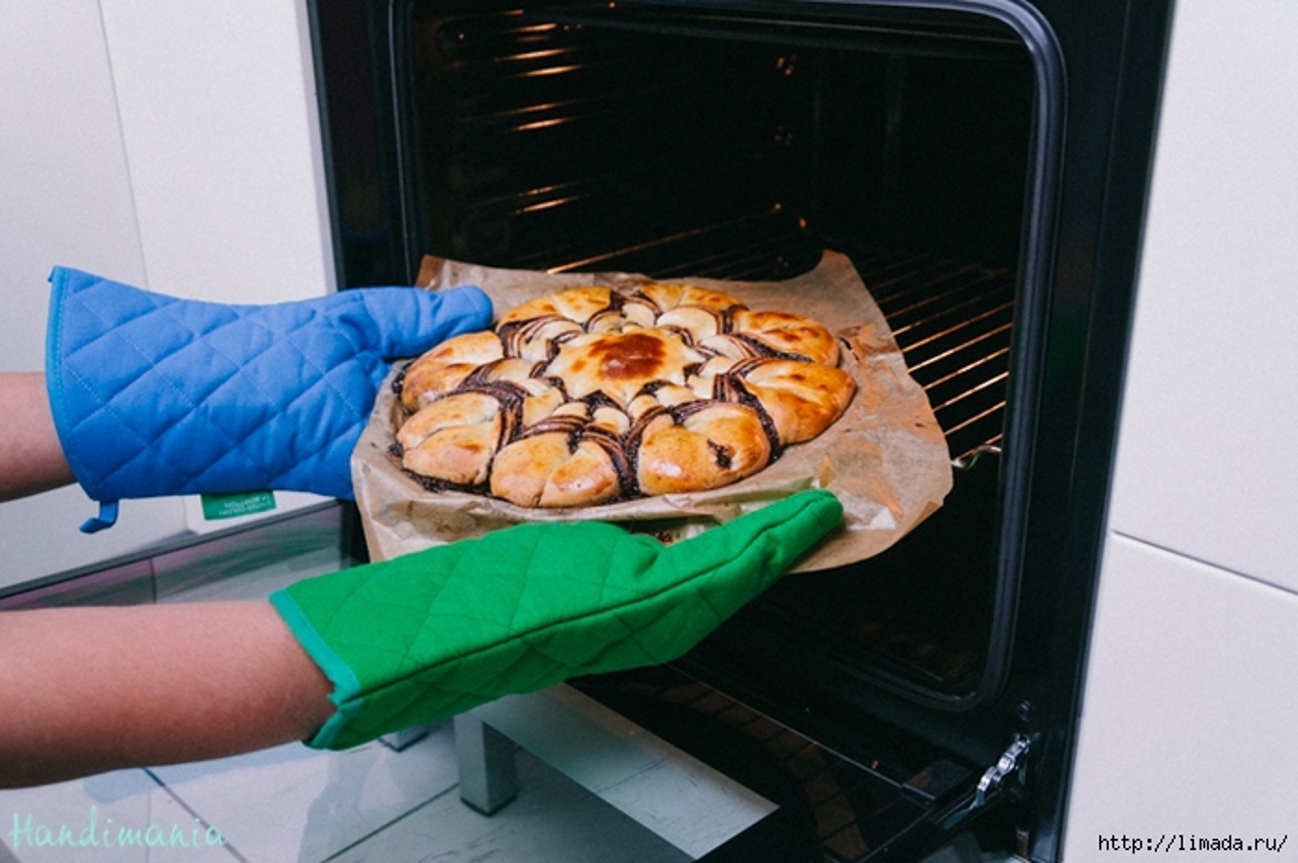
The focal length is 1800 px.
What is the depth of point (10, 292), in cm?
144.7
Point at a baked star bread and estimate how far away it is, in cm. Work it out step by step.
Pixel: (617, 396)
Endpoints: (398, 429), (847, 373)
Span in the image = sqrt((847 - 398)**2 + (429 - 373)**2) = 452 px
Actual span ~ 29.5 cm
Distance = focal length * actual span / span in the image = 1800 * 29.5 / 452 = 117.5 cm
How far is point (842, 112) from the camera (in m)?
1.495
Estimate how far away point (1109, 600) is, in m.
0.943
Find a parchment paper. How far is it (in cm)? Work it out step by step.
Pixel: (842, 459)
Endpoints: (351, 459), (936, 425)
Span in the image = sqrt((936 - 351)**2 + (459 - 425)**2) = 586 px
Actual span ~ 35.7 cm
Distance = focal length * actual span / span in the image = 1800 * 35.7 / 586 = 109.7 cm
